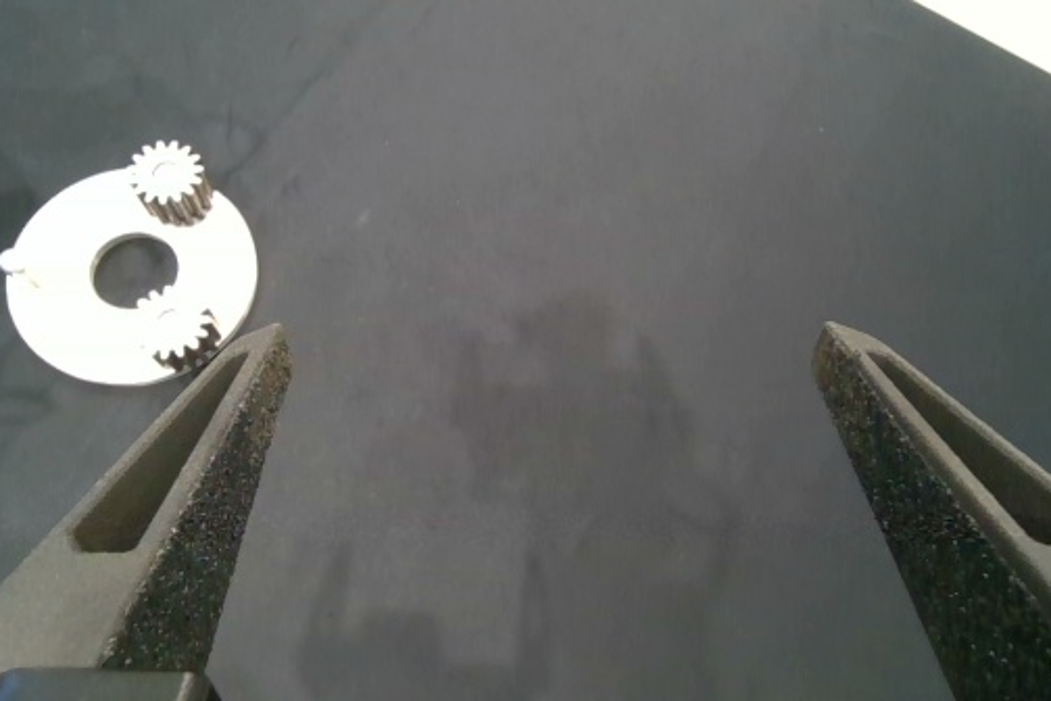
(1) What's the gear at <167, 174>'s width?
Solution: about 4.2 centimeters
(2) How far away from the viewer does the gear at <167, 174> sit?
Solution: about 38.6 centimeters
